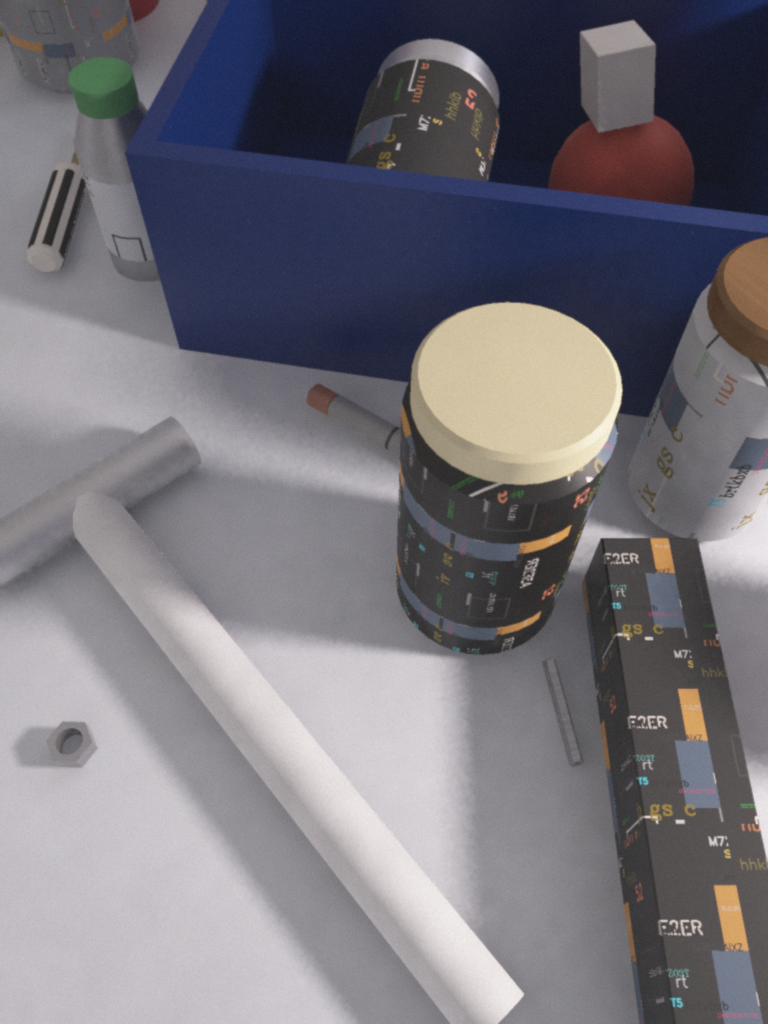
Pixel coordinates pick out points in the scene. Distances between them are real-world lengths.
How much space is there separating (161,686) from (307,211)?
0.695 feet

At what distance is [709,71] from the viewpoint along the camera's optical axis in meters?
0.487

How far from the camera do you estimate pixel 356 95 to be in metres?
0.539

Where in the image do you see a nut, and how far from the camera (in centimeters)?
(63, 735), 35.6 centimeters

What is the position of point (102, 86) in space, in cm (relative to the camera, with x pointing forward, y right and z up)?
(41.5, -13.2, 20.0)

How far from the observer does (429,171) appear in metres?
0.408

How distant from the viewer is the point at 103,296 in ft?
1.622

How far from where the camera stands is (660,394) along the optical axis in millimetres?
376

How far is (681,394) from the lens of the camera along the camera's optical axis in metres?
0.351

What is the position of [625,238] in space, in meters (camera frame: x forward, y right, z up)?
(0.361, 0.099, 0.112)

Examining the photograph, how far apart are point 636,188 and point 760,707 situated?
26.0cm

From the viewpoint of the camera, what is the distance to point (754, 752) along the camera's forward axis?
358 millimetres

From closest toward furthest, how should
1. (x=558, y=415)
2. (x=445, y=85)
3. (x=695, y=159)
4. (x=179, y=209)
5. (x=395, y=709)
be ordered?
(x=558, y=415) → (x=395, y=709) → (x=179, y=209) → (x=445, y=85) → (x=695, y=159)

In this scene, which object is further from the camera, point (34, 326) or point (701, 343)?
point (34, 326)

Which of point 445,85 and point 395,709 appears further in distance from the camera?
point 445,85

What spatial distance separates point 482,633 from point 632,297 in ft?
0.530

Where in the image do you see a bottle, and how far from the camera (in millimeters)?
(106,161), 435 millimeters

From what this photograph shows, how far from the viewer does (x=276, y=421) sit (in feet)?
1.469

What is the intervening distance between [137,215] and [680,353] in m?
0.287
